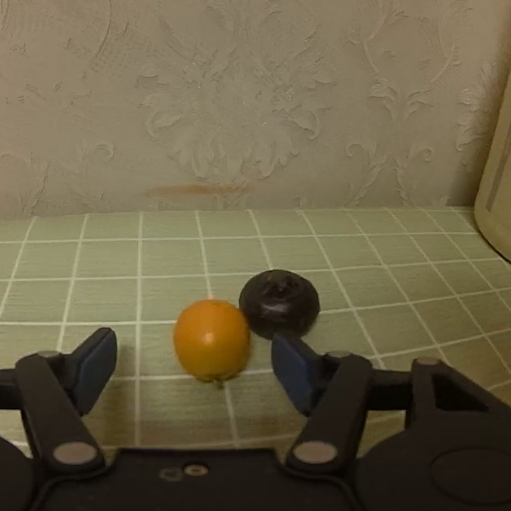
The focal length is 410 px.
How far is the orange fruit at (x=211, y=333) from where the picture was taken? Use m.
0.155

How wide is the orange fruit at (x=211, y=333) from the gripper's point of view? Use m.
0.030

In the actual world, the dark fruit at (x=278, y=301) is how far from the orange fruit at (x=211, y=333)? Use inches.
1.5

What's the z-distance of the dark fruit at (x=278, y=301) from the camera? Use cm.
17.9

